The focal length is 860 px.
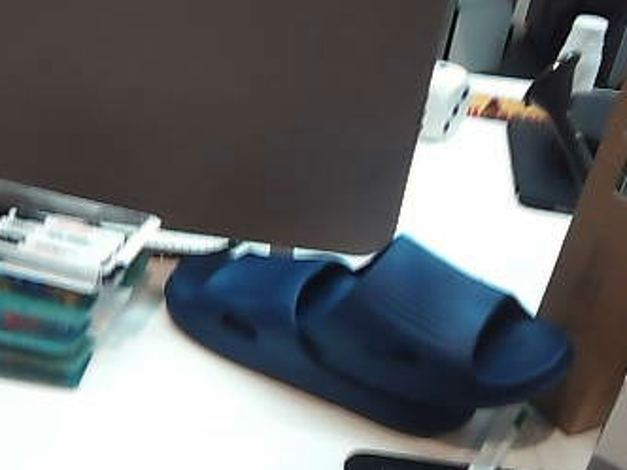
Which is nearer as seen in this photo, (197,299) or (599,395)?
(599,395)

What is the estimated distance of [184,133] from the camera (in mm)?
762

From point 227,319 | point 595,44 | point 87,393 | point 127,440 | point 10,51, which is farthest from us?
point 595,44

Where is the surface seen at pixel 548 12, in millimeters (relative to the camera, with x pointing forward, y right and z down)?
(3755, 946, -899)

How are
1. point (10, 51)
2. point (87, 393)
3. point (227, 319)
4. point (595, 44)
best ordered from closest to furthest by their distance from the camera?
point (87, 393) < point (227, 319) < point (10, 51) < point (595, 44)

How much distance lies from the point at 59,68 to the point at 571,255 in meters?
0.441

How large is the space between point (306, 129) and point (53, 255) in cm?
24.9

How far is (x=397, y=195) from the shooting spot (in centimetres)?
79.0

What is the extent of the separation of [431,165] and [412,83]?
14.74 inches

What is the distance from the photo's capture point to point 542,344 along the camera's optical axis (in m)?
0.623

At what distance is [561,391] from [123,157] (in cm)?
41.9

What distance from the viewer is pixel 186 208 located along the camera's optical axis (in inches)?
31.41

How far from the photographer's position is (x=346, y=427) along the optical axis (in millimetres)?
628

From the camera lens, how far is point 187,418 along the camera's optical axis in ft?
1.994

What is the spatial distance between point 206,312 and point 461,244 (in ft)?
1.127

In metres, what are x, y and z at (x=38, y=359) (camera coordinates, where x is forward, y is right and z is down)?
(0.623, -0.206, 0.093)

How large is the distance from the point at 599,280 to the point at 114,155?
419mm

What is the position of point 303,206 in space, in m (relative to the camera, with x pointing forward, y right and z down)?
(0.796, -0.010, -0.026)

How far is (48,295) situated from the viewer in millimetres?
640

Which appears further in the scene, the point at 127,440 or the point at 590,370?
the point at 590,370

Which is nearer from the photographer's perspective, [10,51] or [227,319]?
[227,319]

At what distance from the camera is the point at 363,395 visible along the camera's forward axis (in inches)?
24.93

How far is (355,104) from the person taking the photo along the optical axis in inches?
29.59
